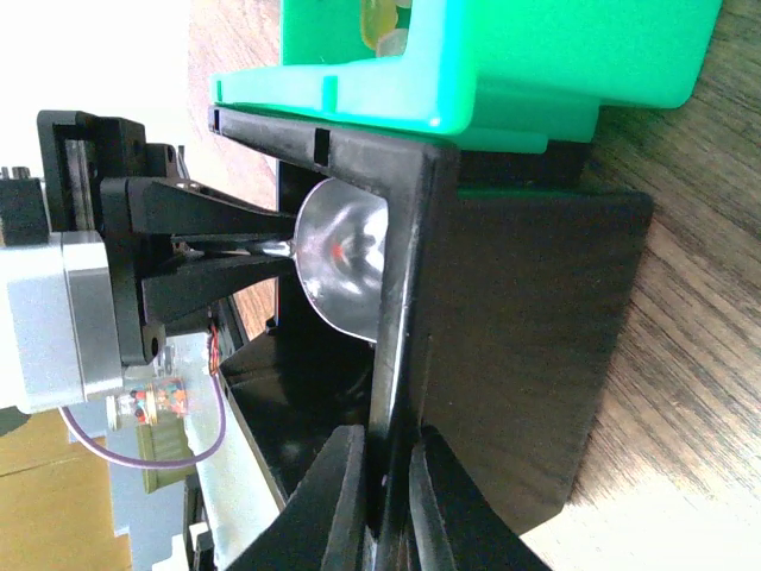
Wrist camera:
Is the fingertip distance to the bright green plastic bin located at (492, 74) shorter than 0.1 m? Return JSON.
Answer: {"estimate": true}
